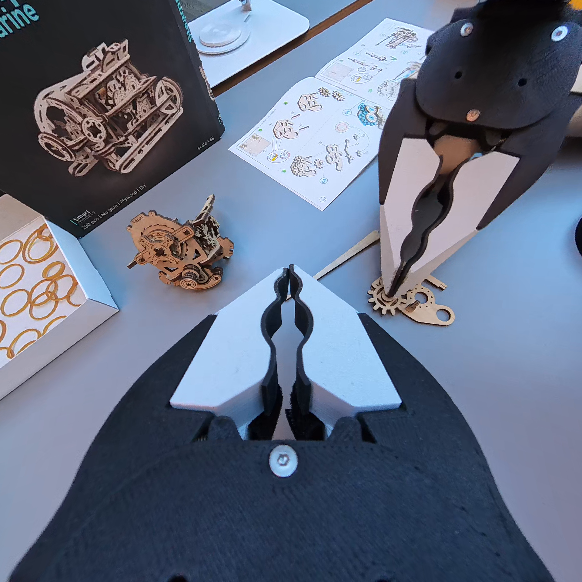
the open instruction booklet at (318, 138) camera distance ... 0.269 meters
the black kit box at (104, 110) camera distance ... 0.199 meters
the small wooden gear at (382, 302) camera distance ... 0.193 meters
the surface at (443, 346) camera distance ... 0.182 meters
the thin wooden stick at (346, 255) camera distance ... 0.214 meters
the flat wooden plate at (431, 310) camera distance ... 0.190 meters
